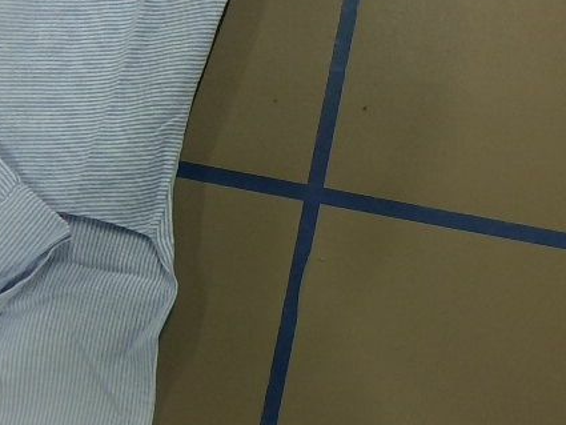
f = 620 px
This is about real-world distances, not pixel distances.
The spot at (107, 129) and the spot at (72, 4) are 8 cm apart.
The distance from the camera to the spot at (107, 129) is 36 cm.
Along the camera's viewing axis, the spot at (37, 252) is 37 cm out.
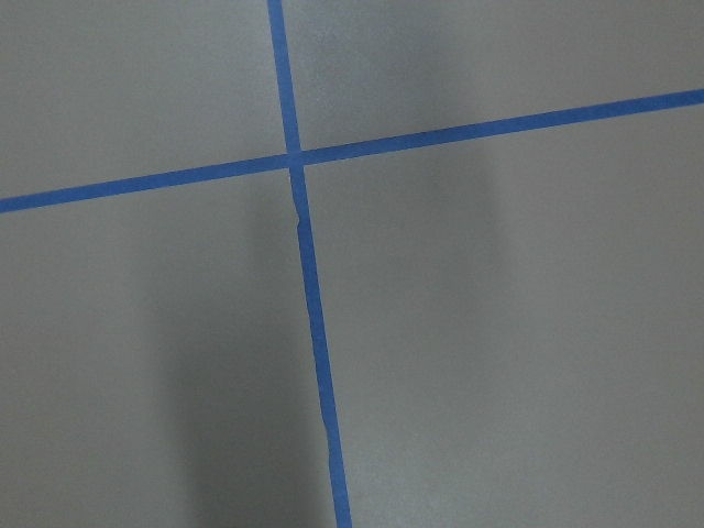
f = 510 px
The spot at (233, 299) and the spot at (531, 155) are 23 cm apart.
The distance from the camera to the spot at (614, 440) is 33 cm.
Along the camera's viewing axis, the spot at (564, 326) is 34 cm out.
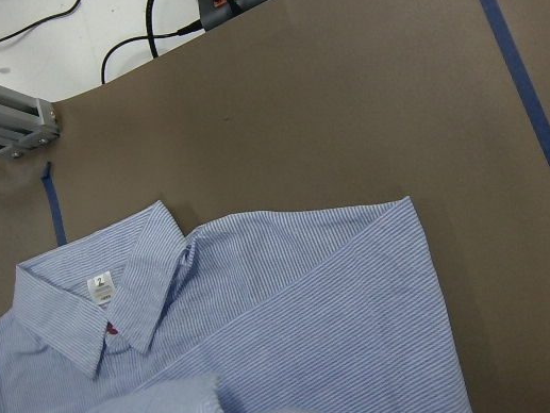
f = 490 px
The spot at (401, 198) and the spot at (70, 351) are 31 cm apart.
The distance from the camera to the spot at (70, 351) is 43 cm.
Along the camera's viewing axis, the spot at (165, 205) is 42 cm out.
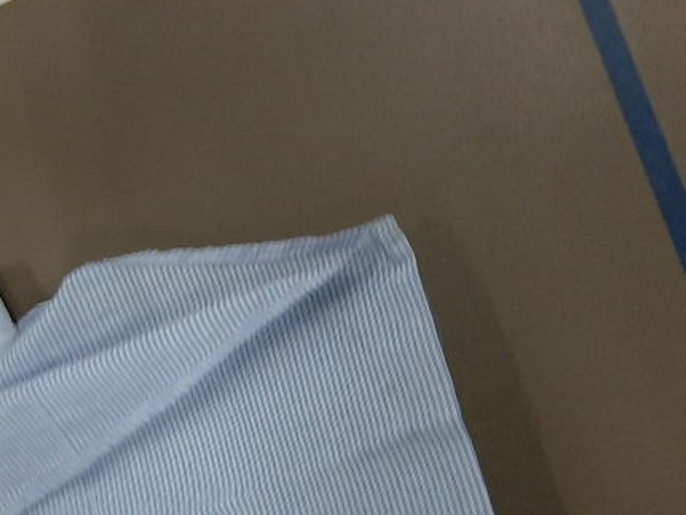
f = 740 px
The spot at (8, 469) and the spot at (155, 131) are 16 cm apart.
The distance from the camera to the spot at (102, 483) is 31 cm.
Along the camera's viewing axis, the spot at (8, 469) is 31 cm out.
